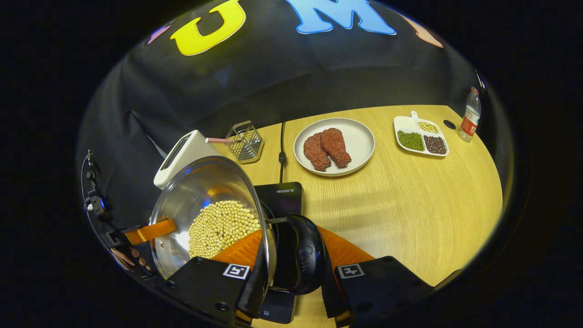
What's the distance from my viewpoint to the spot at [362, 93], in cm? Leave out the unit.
42.5
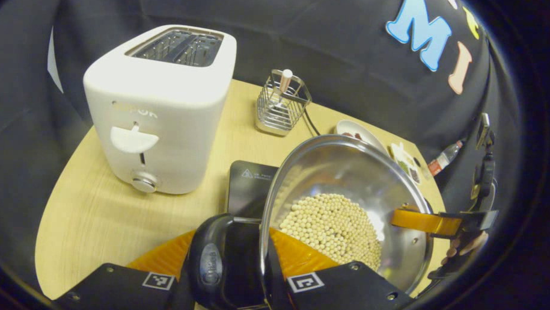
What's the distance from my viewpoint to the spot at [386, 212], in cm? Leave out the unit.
25.2
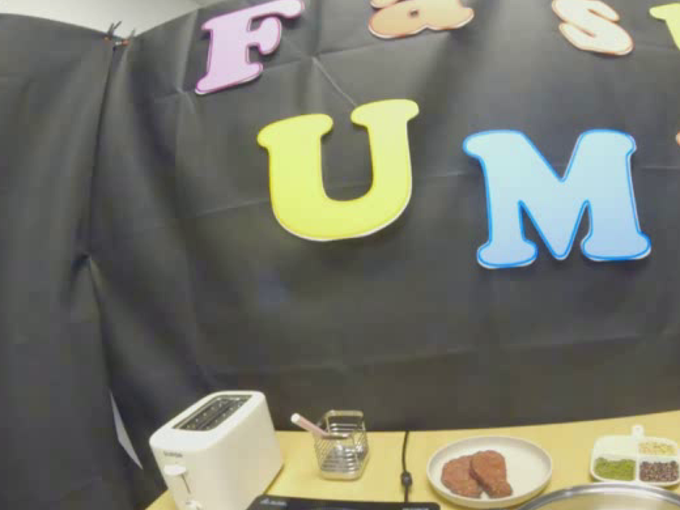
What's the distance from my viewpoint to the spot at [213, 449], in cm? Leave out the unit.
50.0
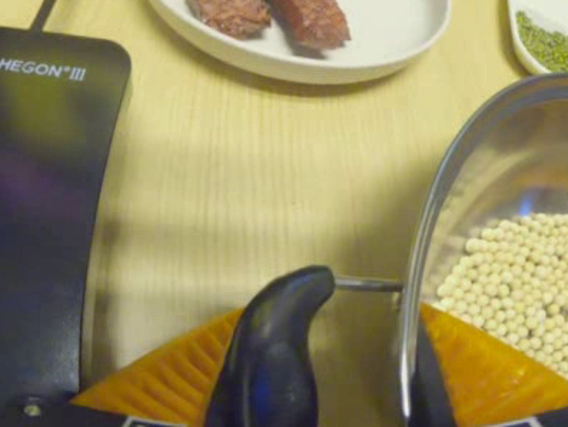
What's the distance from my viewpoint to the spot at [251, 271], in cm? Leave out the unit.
18.5
